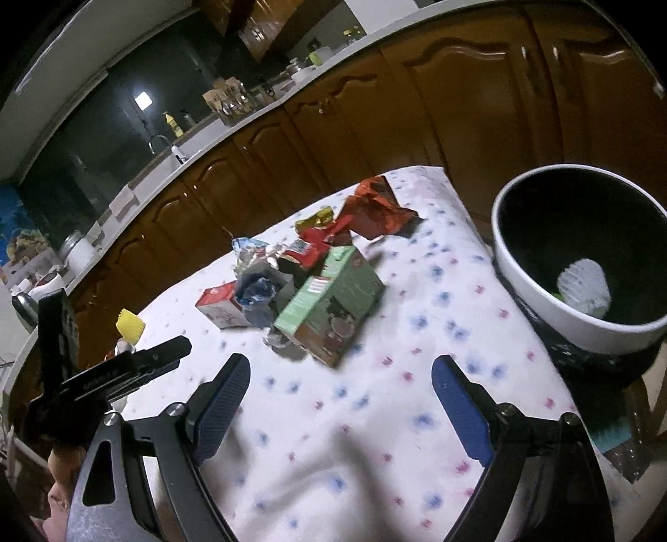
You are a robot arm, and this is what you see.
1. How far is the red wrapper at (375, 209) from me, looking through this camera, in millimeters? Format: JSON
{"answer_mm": 248}
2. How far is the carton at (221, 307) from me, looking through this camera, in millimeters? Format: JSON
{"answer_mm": 262}
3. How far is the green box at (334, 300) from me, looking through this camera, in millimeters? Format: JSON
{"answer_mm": 184}
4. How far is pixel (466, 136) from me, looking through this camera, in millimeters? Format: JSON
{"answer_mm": 532}
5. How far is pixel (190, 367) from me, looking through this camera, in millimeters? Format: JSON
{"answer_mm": 279}
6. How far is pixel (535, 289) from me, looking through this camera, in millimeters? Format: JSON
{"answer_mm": 121}
